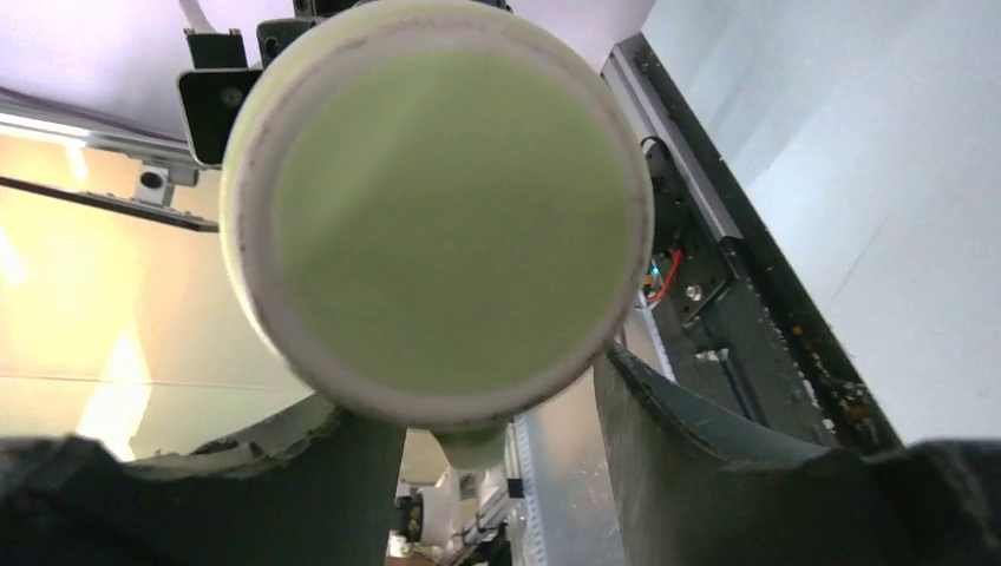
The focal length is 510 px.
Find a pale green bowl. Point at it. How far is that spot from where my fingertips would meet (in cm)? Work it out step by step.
Where the fingertips would meet: pixel (502, 345), depth ≈ 14.9 cm
Pale green bowl: pixel (436, 182), depth ≈ 6.8 cm
Ahead = object depth - fingertip depth = 6.8 - 14.9 = -8.1 cm
Right of the fingertips ≈ -0.8 cm
Down from the fingertips ≈ -3.1 cm
Distance = sqrt(ahead^2 + right^2 + down^2) = sqrt((-8.1)^2 + (-0.8)^2 + (-3.1)^2) = 8.7 cm
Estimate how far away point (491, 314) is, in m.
0.072
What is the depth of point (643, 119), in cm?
59.6
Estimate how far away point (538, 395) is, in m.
0.076
